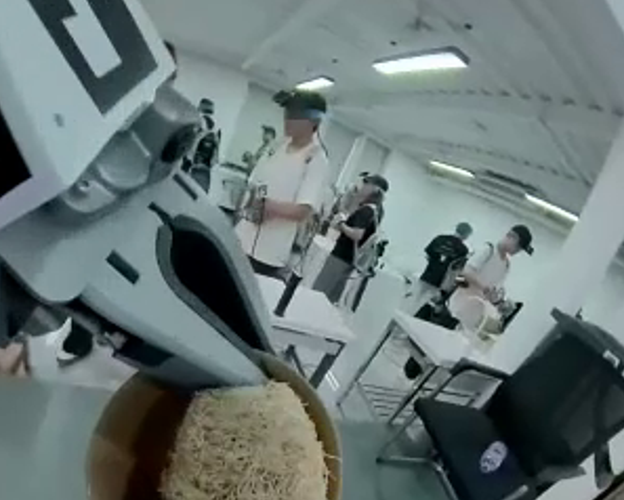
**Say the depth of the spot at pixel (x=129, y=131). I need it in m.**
Roughly 0.095 m.

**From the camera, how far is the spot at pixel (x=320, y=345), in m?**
Roughly 1.294 m.

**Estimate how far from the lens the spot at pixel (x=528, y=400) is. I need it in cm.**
Roughly 115.1 cm.

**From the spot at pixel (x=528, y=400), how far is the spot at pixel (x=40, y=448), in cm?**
Roughly 186.2 cm.

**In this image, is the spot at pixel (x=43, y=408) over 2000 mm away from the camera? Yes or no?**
No.

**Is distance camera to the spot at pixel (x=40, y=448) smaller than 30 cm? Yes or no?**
No.

